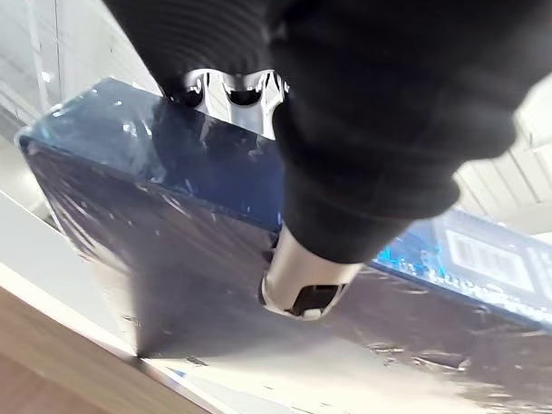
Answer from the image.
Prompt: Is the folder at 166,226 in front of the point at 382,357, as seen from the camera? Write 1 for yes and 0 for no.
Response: 1

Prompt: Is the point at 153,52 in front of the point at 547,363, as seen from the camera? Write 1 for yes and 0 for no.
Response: 1

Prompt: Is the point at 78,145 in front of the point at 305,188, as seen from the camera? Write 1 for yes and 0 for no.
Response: 0

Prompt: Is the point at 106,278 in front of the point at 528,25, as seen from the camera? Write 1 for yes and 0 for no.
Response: 0

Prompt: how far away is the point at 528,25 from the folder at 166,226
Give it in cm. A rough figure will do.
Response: 10 cm.

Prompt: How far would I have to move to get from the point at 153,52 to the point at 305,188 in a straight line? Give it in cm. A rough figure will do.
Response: 5 cm.

